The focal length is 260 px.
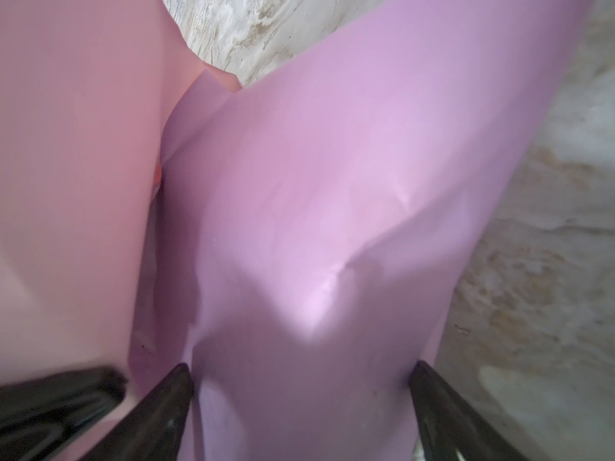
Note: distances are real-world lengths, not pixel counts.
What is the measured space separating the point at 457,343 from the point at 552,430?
3.0cm

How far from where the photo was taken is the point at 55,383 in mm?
62

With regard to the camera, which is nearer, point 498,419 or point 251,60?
point 498,419

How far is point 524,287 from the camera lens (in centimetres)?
8.6

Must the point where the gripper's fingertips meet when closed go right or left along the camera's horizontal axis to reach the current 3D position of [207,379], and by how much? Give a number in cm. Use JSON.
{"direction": "left", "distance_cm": 3.0}

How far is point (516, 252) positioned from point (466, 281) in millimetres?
18

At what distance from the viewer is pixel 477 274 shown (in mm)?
95

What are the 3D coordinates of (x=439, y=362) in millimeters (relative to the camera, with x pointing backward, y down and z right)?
(-102, 48, 51)

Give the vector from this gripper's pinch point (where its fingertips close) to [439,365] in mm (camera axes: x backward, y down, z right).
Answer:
(-8, -1, 54)

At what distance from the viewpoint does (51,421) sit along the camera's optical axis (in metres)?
0.063

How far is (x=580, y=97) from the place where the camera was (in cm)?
7.9

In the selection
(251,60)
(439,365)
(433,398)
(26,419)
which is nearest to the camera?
(26,419)

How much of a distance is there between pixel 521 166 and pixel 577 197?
1.7cm

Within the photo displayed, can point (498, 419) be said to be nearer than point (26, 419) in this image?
No

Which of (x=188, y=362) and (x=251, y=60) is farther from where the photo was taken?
(x=251, y=60)

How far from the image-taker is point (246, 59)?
0.766ft

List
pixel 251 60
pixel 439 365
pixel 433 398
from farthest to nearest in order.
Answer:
1. pixel 251 60
2. pixel 439 365
3. pixel 433 398

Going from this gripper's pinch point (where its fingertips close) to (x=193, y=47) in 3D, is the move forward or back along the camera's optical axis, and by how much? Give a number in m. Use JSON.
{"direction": "forward", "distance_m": 0.250}

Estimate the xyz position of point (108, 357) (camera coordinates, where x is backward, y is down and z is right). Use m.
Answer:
(-0.072, 0.034, -0.056)

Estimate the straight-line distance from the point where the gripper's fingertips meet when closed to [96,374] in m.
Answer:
0.061

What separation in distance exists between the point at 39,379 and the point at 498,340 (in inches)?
5.22

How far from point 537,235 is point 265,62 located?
209 millimetres

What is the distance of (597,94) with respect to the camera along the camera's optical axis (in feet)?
0.253

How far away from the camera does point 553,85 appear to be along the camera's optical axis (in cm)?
8.3

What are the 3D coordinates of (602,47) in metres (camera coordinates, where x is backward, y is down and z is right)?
(-0.077, -0.050, 0.086)

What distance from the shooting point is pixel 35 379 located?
0.061 meters
